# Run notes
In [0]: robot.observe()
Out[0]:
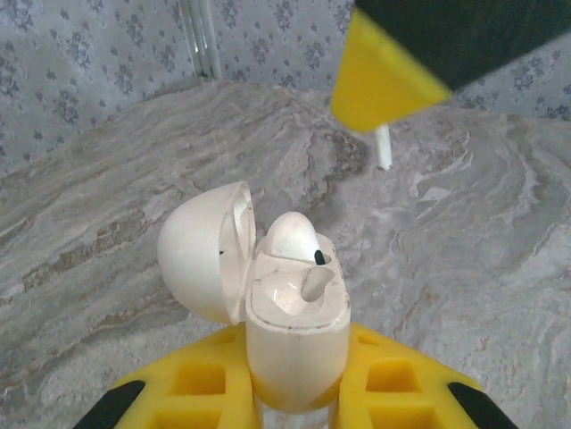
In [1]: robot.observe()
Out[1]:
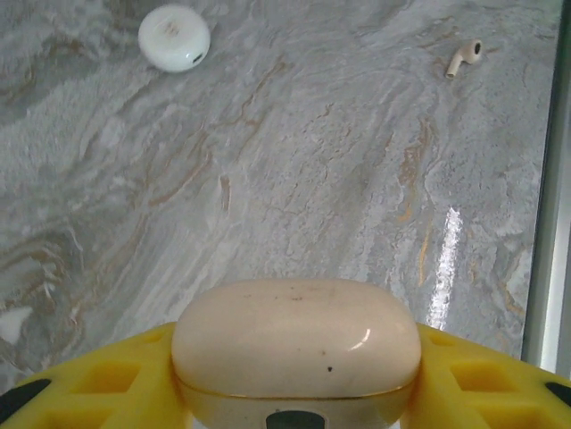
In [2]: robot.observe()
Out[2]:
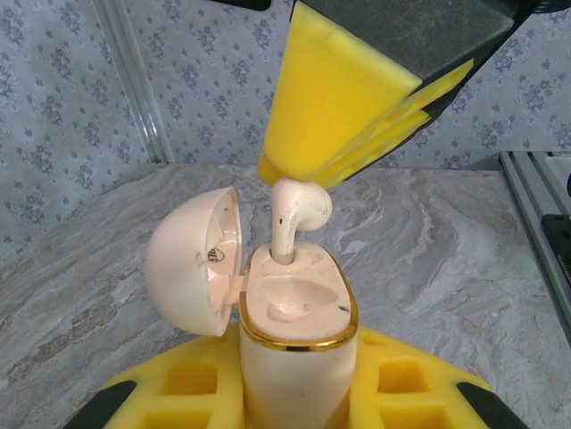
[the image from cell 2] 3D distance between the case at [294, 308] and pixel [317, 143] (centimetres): 4.1
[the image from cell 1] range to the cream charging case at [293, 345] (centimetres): 6.4
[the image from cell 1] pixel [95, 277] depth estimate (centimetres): 21.4
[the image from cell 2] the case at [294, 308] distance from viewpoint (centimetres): 7.0
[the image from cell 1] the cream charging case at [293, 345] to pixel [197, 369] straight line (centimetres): 2.0
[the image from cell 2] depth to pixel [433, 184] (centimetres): 55.8
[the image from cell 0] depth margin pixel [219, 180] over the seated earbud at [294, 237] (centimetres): 32.1
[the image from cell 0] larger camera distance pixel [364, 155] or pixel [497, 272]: pixel [364, 155]
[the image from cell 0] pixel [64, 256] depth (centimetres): 32.4
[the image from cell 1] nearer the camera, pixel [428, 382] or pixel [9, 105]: pixel [428, 382]
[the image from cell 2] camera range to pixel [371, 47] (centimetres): 8.0
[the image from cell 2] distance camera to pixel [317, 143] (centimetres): 8.8
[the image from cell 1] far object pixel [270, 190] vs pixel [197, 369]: pixel [270, 190]
